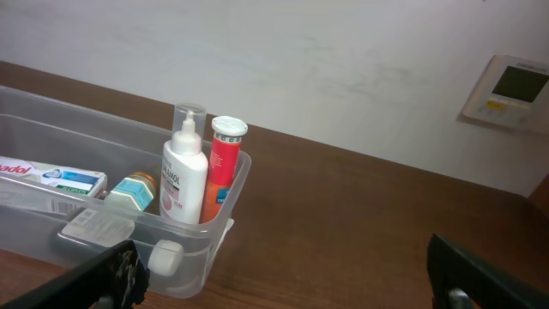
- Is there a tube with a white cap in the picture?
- Yes, a red and orange tube with a white cap is standing up.
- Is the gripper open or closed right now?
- It is open.
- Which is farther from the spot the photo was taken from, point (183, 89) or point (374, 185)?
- point (183, 89)
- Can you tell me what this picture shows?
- A clear plastic bin holding medicine-style boxes and bottles sits on a brown surface against a pale wall, with a white device with a dark screen at the right and gripper fingers at the bottom.
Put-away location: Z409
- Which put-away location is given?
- Z409
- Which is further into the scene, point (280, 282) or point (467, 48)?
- point (467, 48)
